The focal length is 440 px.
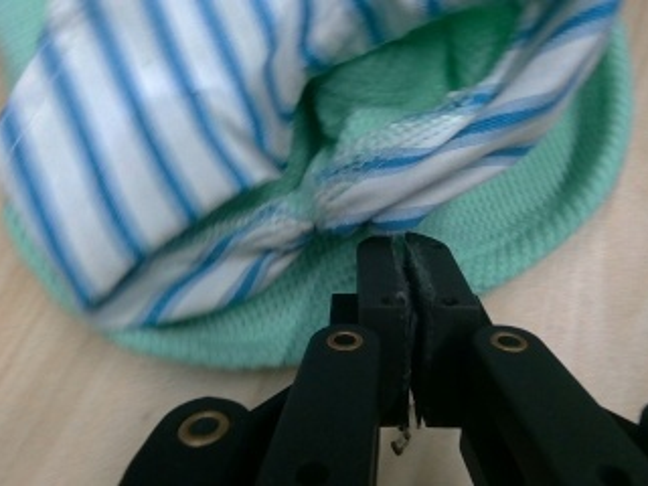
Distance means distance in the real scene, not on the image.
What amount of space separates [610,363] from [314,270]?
0.080m

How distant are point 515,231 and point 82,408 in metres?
0.120

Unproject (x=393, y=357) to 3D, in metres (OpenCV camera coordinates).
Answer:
(0.012, 0.020, 0.075)

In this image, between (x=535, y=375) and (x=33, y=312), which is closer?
(x=535, y=375)

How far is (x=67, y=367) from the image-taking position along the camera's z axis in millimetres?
116

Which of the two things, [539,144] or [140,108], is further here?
[539,144]

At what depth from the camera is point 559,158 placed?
125mm

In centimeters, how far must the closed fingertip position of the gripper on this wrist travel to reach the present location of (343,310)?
3.4

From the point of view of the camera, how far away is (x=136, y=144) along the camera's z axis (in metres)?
0.102

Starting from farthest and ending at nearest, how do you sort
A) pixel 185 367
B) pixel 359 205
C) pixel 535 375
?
pixel 185 367 > pixel 359 205 > pixel 535 375

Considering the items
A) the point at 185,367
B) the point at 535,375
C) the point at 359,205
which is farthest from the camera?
the point at 185,367

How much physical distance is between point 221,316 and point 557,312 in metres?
0.088

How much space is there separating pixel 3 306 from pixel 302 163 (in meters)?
0.089

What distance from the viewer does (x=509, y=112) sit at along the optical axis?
0.080 meters

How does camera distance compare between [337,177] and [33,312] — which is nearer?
[337,177]

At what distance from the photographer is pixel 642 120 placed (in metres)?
0.129

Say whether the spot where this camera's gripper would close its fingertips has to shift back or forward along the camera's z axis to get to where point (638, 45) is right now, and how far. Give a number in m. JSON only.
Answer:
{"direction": "forward", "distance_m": 0.026}

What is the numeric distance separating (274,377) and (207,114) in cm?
6.1

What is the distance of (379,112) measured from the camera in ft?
0.324

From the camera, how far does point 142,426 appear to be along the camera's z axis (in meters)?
0.110

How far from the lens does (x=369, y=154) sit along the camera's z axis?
0.085 m

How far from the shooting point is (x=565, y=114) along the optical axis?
0.424 ft

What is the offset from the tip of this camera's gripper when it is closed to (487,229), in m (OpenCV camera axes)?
(0.026, -0.011, 0.006)

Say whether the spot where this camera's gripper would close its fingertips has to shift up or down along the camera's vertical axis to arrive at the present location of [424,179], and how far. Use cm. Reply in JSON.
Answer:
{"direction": "up", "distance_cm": 2.0}

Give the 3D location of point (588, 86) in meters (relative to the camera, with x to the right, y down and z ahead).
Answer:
(0.083, -0.049, 0.130)

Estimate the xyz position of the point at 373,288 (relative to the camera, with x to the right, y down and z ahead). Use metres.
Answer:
(0.009, 0.008, 0.079)

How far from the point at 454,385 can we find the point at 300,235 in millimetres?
42
